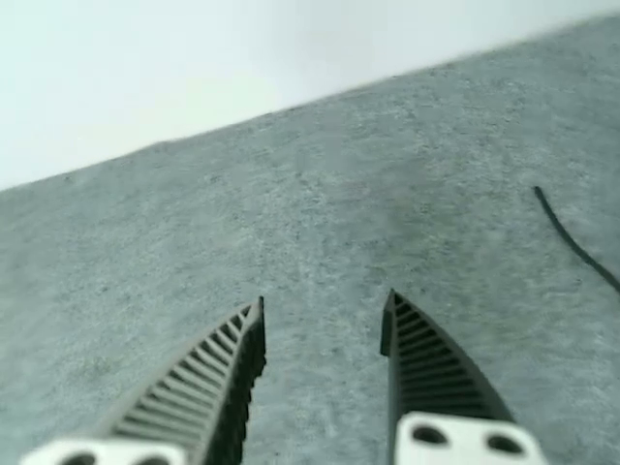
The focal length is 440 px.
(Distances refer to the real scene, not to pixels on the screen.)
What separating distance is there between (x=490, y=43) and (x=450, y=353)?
38.9 cm

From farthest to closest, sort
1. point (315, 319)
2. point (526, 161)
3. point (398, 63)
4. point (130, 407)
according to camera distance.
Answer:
point (398, 63) → point (526, 161) → point (315, 319) → point (130, 407)

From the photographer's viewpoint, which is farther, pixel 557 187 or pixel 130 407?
pixel 557 187

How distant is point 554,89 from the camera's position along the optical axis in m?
0.38

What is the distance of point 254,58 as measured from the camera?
34.9 cm

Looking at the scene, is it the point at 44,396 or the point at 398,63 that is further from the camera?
the point at 398,63

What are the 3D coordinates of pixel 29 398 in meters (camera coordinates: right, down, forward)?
(-0.211, 0.125, 0.331)

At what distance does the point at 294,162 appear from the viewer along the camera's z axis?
0.38 m

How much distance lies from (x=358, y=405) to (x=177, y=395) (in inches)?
9.53

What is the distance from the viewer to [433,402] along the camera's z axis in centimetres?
8.5

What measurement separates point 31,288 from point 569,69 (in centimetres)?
49.9

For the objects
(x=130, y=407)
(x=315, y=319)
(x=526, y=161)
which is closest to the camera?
(x=130, y=407)

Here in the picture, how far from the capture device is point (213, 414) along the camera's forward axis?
7.9 cm

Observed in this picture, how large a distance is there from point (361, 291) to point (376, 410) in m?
0.08

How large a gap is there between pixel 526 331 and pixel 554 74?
0.762ft

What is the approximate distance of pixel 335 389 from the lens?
1.009 ft

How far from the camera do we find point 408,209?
0.35m

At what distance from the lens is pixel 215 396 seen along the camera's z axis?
0.276 ft

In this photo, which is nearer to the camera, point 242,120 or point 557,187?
point 557,187

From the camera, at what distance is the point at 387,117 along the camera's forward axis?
390 mm

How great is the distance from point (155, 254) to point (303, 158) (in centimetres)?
15.0

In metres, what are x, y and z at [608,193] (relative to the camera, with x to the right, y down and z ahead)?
(0.233, -0.031, 0.339)

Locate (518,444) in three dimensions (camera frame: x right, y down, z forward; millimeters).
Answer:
(35, 35, 73)
